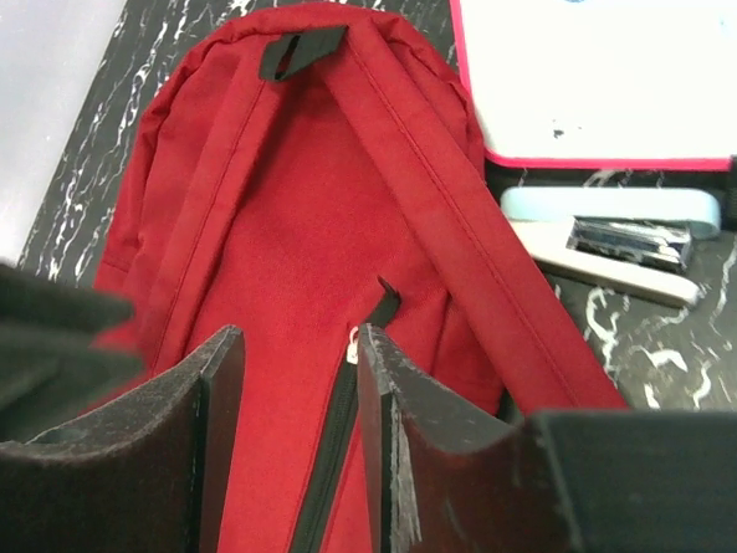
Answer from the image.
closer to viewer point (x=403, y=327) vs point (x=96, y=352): point (x=96, y=352)
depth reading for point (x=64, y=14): 670 mm
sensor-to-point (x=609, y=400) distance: 252 mm
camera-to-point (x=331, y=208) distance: 317 mm
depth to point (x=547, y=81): 286 mm
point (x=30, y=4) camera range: 637 mm
